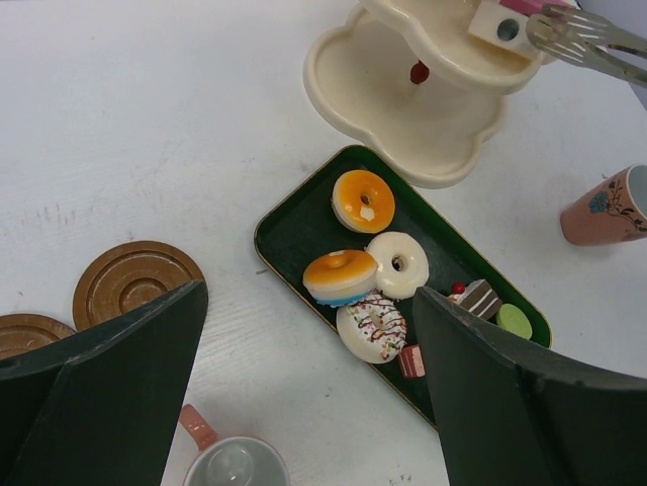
Question: To remove the green macaron from the shot by discarding one half, right or left, which half goes?
Answer: right

Question: If the photo were rotated a quarter turn clockwise, would the green macaron end up nearer the bottom or top?
Answer: bottom

Question: To get farther from the cream donut seen at (402, 265), which way should the gripper slide sideways in the camera's view, right or left?
Answer: left

